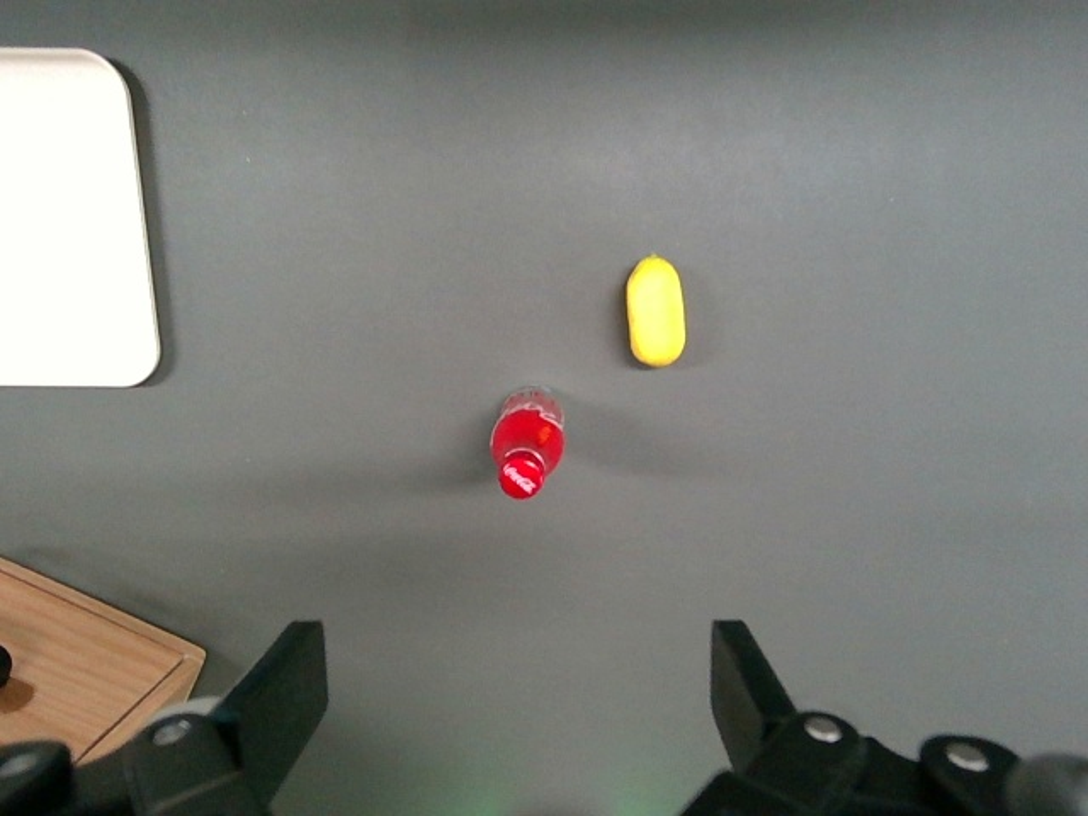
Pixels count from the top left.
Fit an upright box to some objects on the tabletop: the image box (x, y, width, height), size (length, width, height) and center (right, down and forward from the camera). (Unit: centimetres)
red soda bottle: [491, 386, 73, 114]; [4.7, 4.6, 16.9]; [-1.0, 1.3, 49.1] cm

